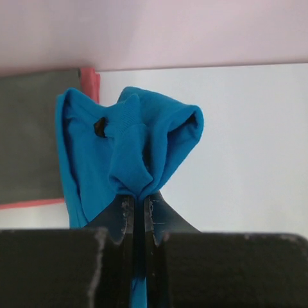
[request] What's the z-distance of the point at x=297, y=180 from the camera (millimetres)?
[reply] I'd say 428 mm.
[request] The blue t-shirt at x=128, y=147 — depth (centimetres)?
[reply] Approximately 11.6 cm.
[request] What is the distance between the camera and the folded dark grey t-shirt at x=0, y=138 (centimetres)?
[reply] Maybe 35.5 cm.
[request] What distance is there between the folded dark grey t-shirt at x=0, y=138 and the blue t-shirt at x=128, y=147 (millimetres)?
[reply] Roughly 323 mm.
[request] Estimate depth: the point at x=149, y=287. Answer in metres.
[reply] That's 0.063 m.
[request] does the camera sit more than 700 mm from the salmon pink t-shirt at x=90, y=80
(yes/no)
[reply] No.
